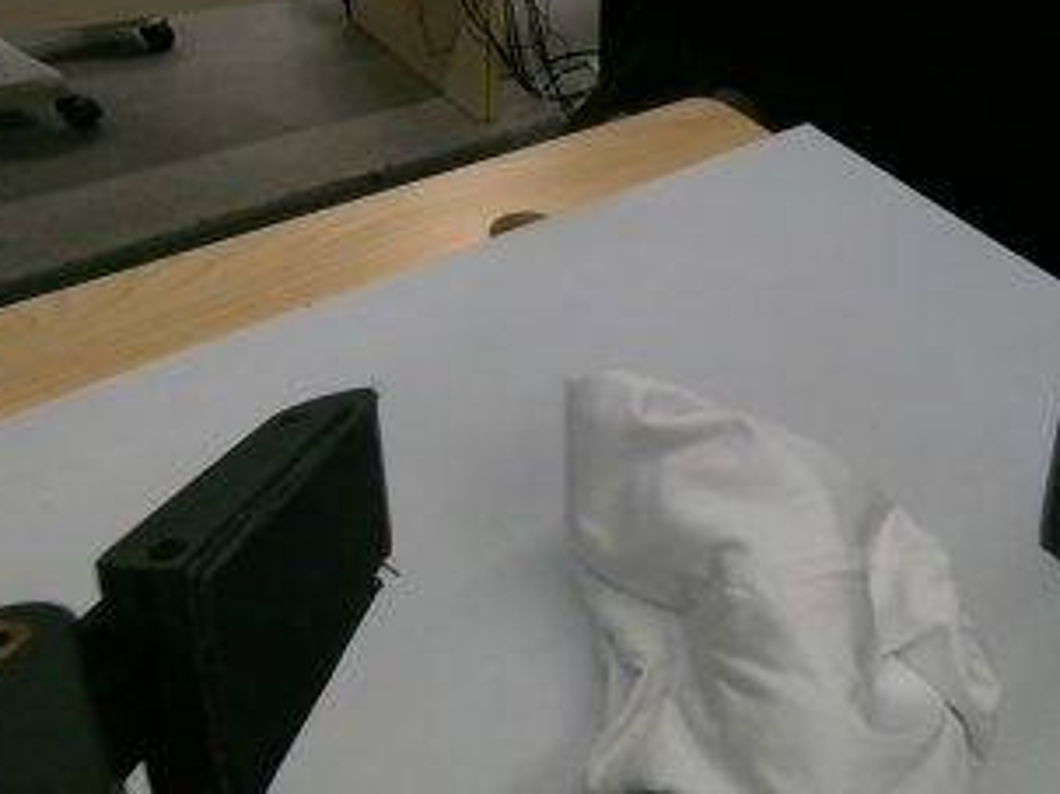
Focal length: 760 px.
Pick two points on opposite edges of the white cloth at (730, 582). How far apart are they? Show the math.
Physical size ~ 12.6 cm
Endpoints: (582, 582), (953, 582)
Apparent size = 953 - 582 = 371 px
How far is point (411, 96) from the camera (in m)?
1.704
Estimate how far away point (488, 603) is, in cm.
28.1
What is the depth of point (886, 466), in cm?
35.9
